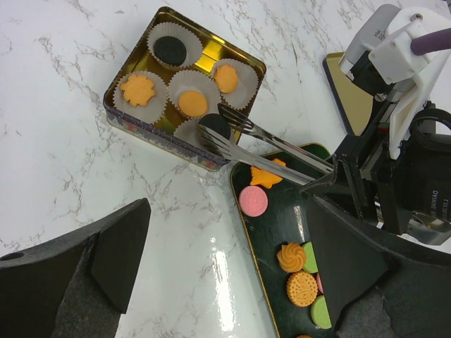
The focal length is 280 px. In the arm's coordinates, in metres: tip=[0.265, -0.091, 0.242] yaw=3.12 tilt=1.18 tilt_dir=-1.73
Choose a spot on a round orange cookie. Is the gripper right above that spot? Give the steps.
Round orange cookie: at (301, 285)
Where the gripper would land: (171, 230)
Error right in the picture ≈ 0.183 m
Error up in the picture ≈ -0.074 m
Picture right, in the arm's axes = (cos(yaw), sin(yaw)) = (cos(3.12), sin(3.12)) = (-1.000, 0.022)
Picture up, in the arm's axes = (-sin(yaw), cos(yaw)) = (-0.022, -1.000)
Move = error right × picture right + error up × picture up = 0.183 × (-1.000, 0.022) + (-0.074) × (-0.022, -1.000) = (-0.181, 0.078) m
Target = tip + move = (0.265, -0.091) + (-0.181, 0.078) = (0.084, -0.013) m
Distance to move = √((-0.181)² + 0.078²) = 0.197 m
Lined up (within 0.02 m)? 0.197 ≥ 0.02, so no
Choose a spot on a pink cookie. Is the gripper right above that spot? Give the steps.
Pink cookie: at (252, 198)
Where the gripper would land: (171, 230)
Error right in the picture ≈ 0.111 m
Error up in the picture ≈ 0.046 m
Picture right, in the arm's axes = (cos(yaw), sin(yaw)) = (cos(3.12), sin(3.12)) = (-1.000, 0.022)
Picture up, in the arm's axes = (-sin(yaw), cos(yaw)) = (-0.022, -1.000)
Move = error right × picture right + error up × picture up = 0.111 × (-1.000, 0.022) + 0.046 × (-0.022, -1.000) = (-0.112, -0.044) m
Target = tip + move = (0.265, -0.091) + (-0.112, -0.044) = (0.153, -0.135) m
Distance to move = √((-0.112)² + (-0.044)²) = 0.120 m
Lined up (within 0.02 m)? 0.120 ≥ 0.02, so no
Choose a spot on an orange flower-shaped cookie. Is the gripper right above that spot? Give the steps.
Orange flower-shaped cookie: at (138, 87)
Where the gripper would land: (171, 230)
Error right in the picture ≈ -0.057 m
Error up in the picture ≈ 0.180 m
Picture right, in the arm's axes = (cos(yaw), sin(yaw)) = (cos(3.12), sin(3.12)) = (-1.000, 0.022)
Picture up, in the arm's axes = (-sin(yaw), cos(yaw)) = (-0.022, -1.000)
Move = error right × picture right + error up × picture up = -0.057 × (-1.000, 0.022) + 0.180 × (-0.022, -1.000) = (0.053, -0.181) m
Target = tip + move = (0.265, -0.091) + (0.053, -0.181) = (0.318, -0.272) m
Distance to move = √(0.053² + (-0.181)²) = 0.189 m
Lined up (within 0.02 m)? 0.189 ≥ 0.02, so no
